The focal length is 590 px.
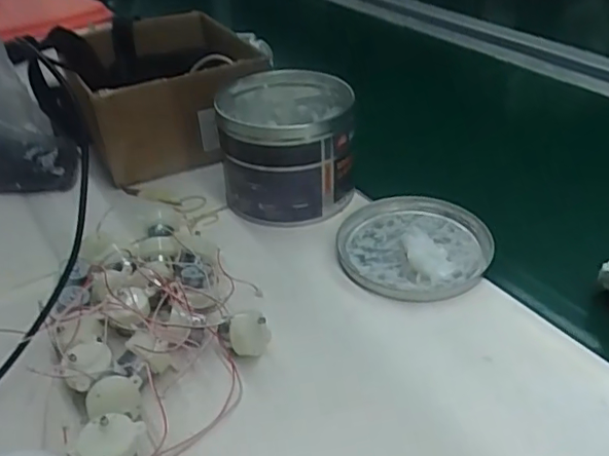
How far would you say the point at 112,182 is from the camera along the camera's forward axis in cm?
59.2

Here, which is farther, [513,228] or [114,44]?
[513,228]

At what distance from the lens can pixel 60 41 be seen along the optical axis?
2.061 ft

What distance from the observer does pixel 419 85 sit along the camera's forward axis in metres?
1.19

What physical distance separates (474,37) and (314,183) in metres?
0.57

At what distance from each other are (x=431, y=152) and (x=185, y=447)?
3.789ft

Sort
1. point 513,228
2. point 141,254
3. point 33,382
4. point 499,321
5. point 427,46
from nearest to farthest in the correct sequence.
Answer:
point 33,382 → point 499,321 → point 141,254 → point 427,46 → point 513,228

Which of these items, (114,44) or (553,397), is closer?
(553,397)

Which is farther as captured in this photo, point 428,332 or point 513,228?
point 513,228

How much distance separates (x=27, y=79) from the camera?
0.62 metres

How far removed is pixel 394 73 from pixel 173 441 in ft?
2.83

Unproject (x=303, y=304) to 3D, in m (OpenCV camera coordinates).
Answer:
(0.000, 0.060, 0.461)

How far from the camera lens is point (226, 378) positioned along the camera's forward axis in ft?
1.33

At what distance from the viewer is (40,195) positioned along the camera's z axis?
59.4 cm

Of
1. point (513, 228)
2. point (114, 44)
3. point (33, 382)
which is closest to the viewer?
point (33, 382)

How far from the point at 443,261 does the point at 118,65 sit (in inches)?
17.58

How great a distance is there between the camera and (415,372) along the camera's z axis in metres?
0.40

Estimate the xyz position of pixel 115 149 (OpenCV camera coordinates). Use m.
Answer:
(-0.187, -0.078, 0.581)

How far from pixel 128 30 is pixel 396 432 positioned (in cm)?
53.2

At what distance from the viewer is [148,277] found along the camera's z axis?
0.44m

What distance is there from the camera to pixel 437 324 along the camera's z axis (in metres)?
0.44

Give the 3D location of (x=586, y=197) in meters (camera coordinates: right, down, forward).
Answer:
(0.710, -0.076, 1.475)

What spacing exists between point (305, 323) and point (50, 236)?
10.93 inches
